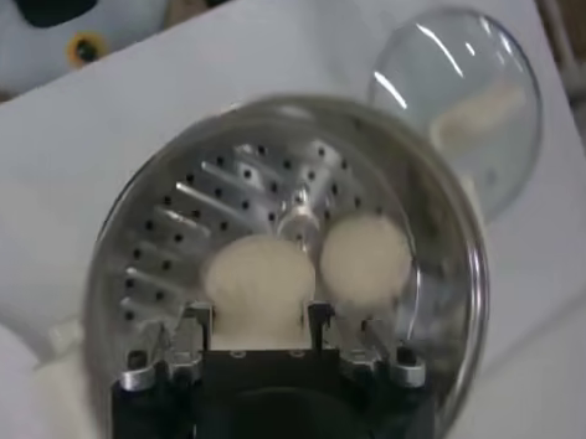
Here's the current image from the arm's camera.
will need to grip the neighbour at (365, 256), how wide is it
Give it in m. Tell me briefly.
Probably around 0.071 m.
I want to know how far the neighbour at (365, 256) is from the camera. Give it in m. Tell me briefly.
Roughly 0.318 m from the viewpoint.
